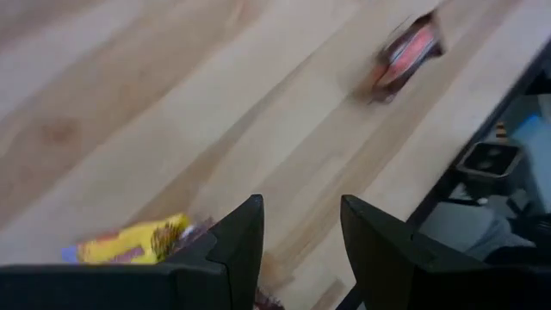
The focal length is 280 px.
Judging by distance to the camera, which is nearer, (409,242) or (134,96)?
(409,242)

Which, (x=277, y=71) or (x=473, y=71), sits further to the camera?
(x=473, y=71)

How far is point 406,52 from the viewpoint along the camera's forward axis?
0.23m

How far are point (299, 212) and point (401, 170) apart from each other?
0.12m

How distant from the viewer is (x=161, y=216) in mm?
189

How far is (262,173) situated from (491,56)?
0.30 metres

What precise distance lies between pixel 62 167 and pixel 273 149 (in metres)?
0.14

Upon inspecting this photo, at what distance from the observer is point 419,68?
26.9 centimetres

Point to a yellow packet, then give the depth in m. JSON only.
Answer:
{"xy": [128, 243], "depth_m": 0.174}

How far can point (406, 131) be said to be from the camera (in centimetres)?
27.2

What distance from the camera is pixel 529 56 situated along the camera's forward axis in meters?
0.34

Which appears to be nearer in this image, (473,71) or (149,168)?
(149,168)

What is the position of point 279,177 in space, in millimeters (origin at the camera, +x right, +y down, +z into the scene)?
(1, 16, 222)

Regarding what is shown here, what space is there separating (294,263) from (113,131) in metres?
0.17

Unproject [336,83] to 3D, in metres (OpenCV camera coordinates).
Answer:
(0.048, -0.062, 0.232)

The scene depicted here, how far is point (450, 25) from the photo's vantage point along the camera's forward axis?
279 mm

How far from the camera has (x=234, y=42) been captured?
0.635 ft

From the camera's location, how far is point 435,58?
27.4cm
